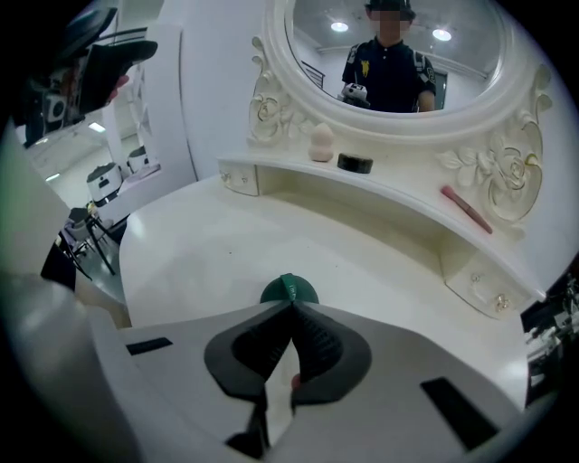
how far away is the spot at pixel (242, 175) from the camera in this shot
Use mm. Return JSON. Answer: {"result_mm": 286}
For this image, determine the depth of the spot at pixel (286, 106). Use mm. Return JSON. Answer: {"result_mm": 251}
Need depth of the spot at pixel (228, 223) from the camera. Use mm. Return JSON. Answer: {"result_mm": 233}
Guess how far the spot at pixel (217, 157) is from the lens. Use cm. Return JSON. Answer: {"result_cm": 28.6}
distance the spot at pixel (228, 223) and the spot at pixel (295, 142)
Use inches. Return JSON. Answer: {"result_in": 9.6}
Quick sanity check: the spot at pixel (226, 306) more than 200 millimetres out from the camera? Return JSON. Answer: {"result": false}
